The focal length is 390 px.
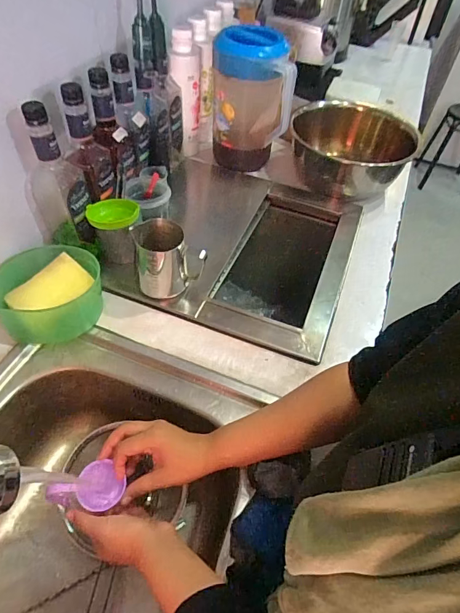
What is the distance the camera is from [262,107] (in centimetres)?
80.8

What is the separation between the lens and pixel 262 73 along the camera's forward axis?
0.755 metres

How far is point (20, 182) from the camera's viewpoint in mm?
592

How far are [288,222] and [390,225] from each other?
0.221 metres

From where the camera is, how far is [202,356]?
0.606 metres

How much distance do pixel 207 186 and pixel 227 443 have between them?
616 millimetres

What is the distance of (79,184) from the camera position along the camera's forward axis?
0.608 m

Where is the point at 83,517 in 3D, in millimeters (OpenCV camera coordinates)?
(-173, 250, 462)

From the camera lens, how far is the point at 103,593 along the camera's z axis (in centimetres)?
54.2

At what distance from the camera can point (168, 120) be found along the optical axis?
79.8 cm

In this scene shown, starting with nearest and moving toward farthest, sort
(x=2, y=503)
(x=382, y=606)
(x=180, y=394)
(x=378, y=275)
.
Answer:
(x=382, y=606) < (x=2, y=503) < (x=180, y=394) < (x=378, y=275)

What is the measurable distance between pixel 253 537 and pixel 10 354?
428 millimetres

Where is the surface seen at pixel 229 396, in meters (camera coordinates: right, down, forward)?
(-0.001, 0.130, 0.564)

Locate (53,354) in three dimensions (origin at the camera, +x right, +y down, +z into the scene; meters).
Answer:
(-0.266, 0.073, 0.589)

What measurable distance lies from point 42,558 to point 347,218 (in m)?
0.803

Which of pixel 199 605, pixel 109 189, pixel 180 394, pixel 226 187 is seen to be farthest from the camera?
pixel 226 187

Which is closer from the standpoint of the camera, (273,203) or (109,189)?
(109,189)

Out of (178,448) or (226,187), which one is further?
(226,187)

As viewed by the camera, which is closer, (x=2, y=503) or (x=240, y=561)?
(x=2, y=503)

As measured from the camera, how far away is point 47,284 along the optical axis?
0.612 meters

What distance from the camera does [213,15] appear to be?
858 mm

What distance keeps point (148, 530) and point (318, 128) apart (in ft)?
2.917

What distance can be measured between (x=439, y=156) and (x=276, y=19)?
5.662 ft
